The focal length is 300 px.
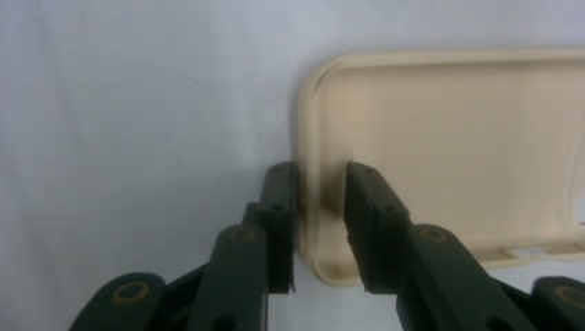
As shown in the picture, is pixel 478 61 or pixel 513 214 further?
pixel 513 214

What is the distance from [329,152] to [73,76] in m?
0.08

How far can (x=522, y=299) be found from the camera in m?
0.06

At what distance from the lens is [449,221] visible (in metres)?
0.12

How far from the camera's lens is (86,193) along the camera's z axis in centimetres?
9.7

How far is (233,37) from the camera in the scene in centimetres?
9.3

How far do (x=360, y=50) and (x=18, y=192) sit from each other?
119mm

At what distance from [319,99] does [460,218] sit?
77mm

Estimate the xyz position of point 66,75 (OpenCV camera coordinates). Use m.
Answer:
(-0.066, -0.026, 0.087)

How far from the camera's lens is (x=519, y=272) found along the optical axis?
0.12 m

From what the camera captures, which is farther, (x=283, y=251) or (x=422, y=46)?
(x=422, y=46)

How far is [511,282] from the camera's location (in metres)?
0.12

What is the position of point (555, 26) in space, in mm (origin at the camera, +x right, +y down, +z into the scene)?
(94, -50, 107)

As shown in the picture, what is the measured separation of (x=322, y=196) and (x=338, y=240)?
2.2cm

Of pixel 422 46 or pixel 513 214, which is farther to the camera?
pixel 513 214

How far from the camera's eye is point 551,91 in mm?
114

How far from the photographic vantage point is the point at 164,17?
8.8cm
